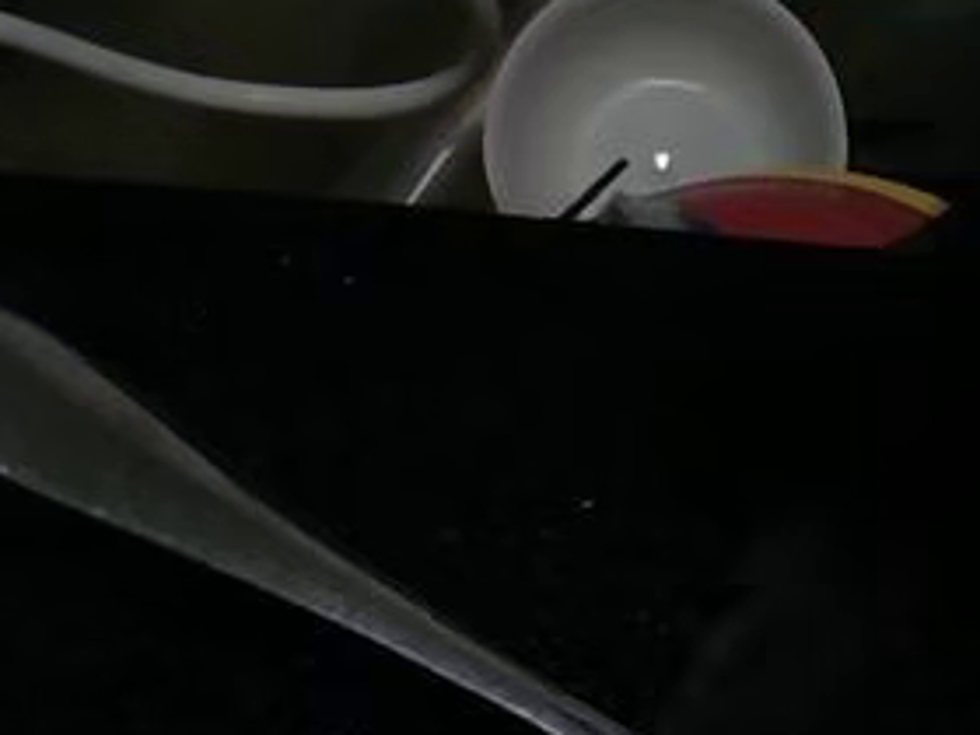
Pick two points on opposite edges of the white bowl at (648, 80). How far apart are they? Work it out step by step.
Physical size ≈ 14.0 cm
Edge pixels: (486, 108), (821, 51)
Size in pixels = sqrt((821 - 486)^2 + (108 - 51)^2) = 340 px
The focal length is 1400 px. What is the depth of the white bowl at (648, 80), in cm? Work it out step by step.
Depth = focal length * physical size / size in pixels = 1400 * 14.0 / 340 = 57.6 cm
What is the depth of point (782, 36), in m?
0.581
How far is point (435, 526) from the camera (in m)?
0.209
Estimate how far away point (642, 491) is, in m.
0.206
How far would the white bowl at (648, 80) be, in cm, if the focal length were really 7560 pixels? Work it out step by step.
Depth = focal length * physical size / size in pixels = 7560 * 14.0 / 340 = 311.3 cm
